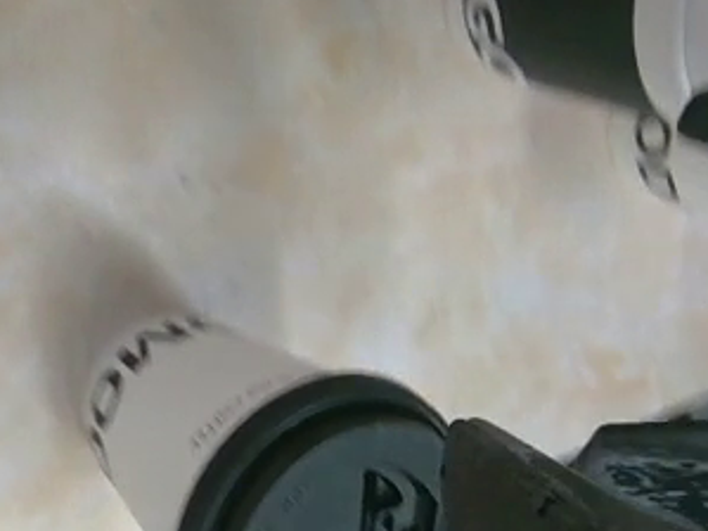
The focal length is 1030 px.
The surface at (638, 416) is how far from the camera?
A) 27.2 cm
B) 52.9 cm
B
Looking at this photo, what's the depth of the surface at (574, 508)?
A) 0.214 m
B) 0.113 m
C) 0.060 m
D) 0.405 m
B
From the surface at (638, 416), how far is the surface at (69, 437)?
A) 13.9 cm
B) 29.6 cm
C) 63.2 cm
B
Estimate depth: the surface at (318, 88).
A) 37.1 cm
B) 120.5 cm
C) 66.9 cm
A
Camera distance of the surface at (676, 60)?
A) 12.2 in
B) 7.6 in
A
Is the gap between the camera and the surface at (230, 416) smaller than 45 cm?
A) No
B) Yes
B
